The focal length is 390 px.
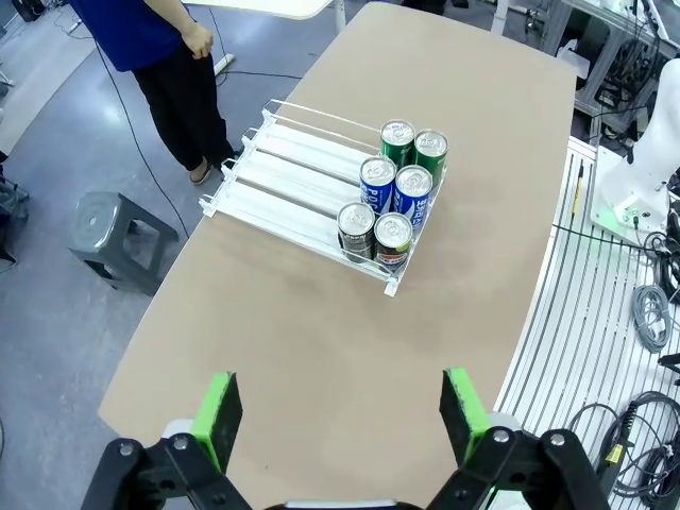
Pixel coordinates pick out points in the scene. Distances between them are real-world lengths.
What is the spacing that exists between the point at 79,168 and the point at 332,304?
2147 millimetres

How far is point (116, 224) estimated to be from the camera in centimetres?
127.1

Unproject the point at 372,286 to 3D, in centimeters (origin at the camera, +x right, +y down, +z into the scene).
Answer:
(5.1, 4.5, 61.4)

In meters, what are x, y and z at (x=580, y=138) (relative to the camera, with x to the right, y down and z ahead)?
(1.295, -0.646, 1.713)

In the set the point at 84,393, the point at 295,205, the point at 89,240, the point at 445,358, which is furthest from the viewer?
the point at 84,393

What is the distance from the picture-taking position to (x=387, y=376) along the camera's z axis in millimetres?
562

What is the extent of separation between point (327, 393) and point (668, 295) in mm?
814

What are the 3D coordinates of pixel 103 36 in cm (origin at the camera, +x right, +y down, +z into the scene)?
(-71.2, -66.7, 85.4)

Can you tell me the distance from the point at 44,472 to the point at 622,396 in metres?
2.295

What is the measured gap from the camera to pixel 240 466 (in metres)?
0.525

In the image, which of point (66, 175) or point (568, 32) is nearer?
point (568, 32)

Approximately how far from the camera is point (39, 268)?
167.6cm

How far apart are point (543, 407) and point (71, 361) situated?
1.898 m

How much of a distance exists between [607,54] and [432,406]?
175.0cm

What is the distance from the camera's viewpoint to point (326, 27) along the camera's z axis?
86.27 inches

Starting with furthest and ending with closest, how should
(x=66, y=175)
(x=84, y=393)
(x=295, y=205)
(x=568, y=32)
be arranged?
(x=66, y=175) → (x=568, y=32) → (x=84, y=393) → (x=295, y=205)

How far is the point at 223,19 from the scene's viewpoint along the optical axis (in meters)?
2.316

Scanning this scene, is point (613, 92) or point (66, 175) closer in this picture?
point (613, 92)

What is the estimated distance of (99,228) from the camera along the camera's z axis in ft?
4.102

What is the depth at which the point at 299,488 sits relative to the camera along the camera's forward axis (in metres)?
0.509

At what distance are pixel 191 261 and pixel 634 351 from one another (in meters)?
0.939

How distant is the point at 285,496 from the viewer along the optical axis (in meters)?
0.504
